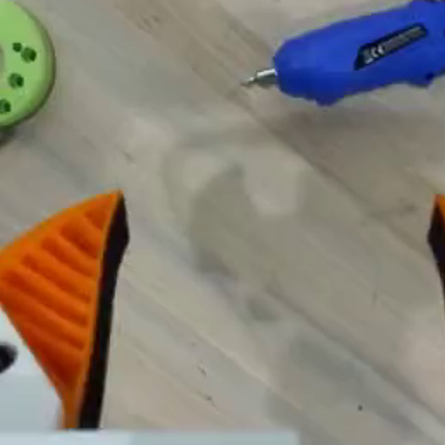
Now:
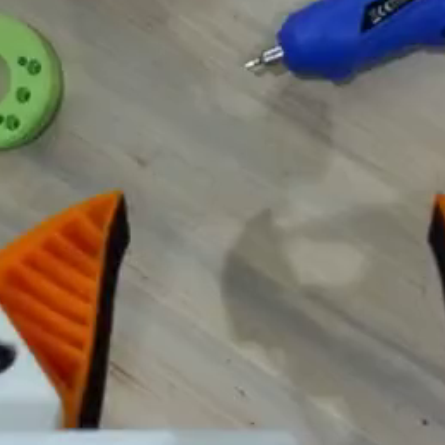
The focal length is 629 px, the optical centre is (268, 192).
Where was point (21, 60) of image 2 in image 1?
[16, 46]
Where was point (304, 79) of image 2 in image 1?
[292, 97]
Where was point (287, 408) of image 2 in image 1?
[243, 389]
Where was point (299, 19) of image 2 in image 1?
[296, 47]
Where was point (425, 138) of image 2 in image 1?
[395, 164]
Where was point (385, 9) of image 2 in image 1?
[378, 51]
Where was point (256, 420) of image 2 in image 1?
[214, 397]
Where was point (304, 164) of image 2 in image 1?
[283, 175]
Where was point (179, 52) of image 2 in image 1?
[175, 54]
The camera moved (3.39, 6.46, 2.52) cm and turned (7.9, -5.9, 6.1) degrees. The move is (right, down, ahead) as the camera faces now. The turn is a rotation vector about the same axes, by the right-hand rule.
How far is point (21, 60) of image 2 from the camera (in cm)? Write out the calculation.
Match in image 1: (16, 46)
Lens distortion: small
Without the rotation = (16, 46) rotated by (-7.9, 5.9, -6.1) degrees = (84, 161)
Shift in y = 161 − 60 = 101 px
Pixels from centre = 161 − 192 = -31 px
Depth = (focal length × move down − pixels from centre × move ahead) ÷ shift = (629 × 6.46 − (-31) × 2.52) ÷ 101 = (4063.34 − (-78.12)) ÷ 101 = 4141.46 ÷ 101 = 41.0 cm
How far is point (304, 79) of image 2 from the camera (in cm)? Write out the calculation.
Match in image 1: (292, 97)
Lens distortion: small
Without the rotation = (292, 97) rotated by (-7.9, 5.9, -6.1) degrees = (351, 178)
Shift in y = 178 − 79 = 99 px
Pixels from centre = 178 − 192 = -14 px
Depth = (focal length × move down − pixels from centre × move ahead) ÷ shift = (629 × 6.46 − (-14) × 2.52) ÷ 99 = (4063.34 − (-35.28)) ÷ 99 = 4098.62 ÷ 99 = 41.4 cm
